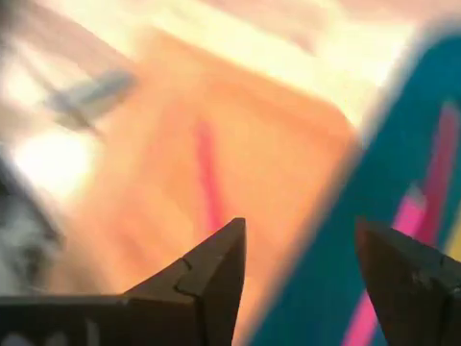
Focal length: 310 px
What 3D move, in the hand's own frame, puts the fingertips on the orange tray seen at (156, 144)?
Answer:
12.9 centimetres to the left, 2.8 centimetres down, 21.4 centimetres forward.
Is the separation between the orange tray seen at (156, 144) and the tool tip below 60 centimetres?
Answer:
Yes.
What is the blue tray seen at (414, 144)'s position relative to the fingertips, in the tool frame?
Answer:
8.3 centimetres to the right, 0.3 centimetres up, 10.1 centimetres forward.
